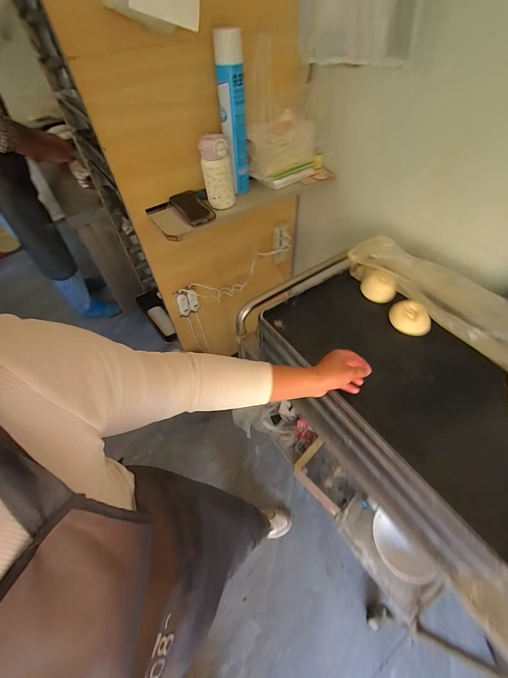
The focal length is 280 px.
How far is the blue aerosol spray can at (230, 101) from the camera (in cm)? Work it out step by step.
Endpoints: (226, 27), (239, 195)
Actual span ≈ 43.6 cm
Span in pixels = sqrt((239 - 226)^2 + (195 - 27)^2) = 169 px
Distance from the camera = focal length * actual span / span in pixels = 280 * 43.6 / 169 = 72.2 cm
